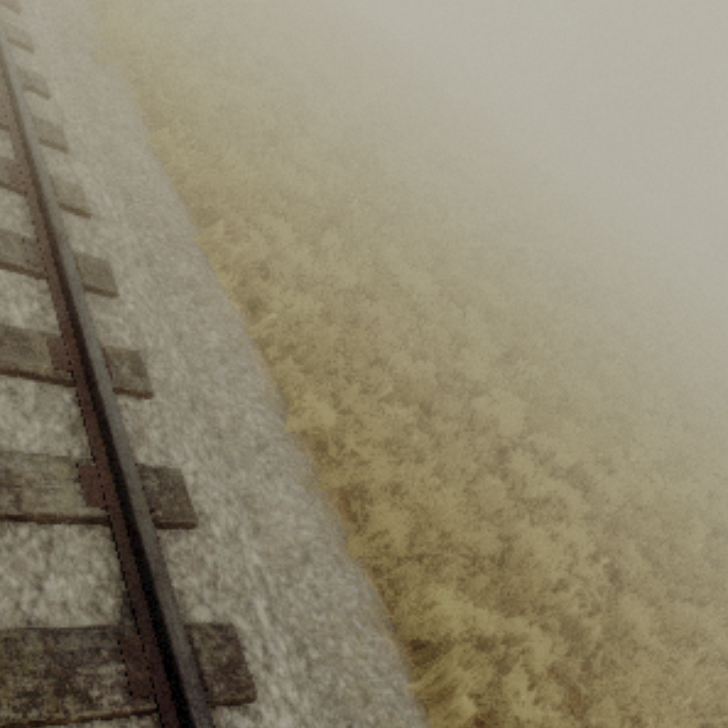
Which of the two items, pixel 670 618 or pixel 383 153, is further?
pixel 383 153

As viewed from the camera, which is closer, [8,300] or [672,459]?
[8,300]

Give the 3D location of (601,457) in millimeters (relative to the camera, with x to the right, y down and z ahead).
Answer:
(3413, 1309, 11072)

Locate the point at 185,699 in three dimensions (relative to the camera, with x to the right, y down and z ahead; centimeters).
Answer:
(-78, 147, 353)

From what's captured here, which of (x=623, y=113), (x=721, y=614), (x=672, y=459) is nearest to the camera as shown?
(x=721, y=614)

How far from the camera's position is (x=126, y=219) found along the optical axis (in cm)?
730

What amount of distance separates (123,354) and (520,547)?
412 cm

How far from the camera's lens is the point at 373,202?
13.8 m

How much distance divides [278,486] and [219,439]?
542 millimetres

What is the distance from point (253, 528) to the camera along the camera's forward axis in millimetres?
5238

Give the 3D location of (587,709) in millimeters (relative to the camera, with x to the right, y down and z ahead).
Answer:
(1988, 3039, 6933)

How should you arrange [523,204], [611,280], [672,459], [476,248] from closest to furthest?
[672,459] < [476,248] < [611,280] < [523,204]

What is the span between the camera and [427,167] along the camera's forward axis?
772 inches

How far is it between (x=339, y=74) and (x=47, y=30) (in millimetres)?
12356

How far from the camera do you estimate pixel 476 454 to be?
821 cm

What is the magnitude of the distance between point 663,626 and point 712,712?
108 centimetres

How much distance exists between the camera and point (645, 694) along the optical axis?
6701 mm

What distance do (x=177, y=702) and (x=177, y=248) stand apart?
487 centimetres

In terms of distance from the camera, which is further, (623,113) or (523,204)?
(623,113)

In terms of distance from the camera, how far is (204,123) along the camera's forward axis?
11191 millimetres

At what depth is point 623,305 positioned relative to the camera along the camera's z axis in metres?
22.9

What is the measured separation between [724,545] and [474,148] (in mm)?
18064

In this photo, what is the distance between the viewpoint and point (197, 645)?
3999mm
